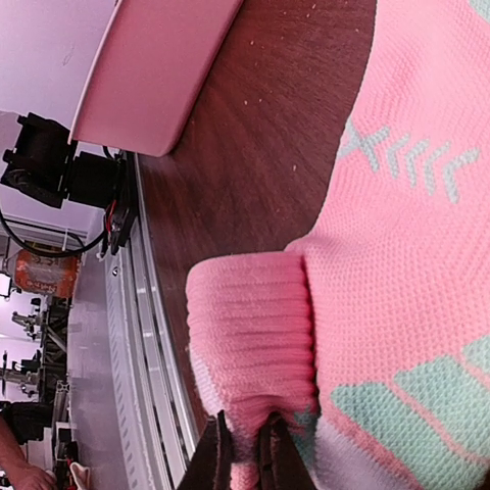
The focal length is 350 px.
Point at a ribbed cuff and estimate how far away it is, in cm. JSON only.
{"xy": [251, 352], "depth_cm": 8.8}
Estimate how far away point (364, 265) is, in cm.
8.2
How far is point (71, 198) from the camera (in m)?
0.38
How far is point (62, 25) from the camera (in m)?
0.43
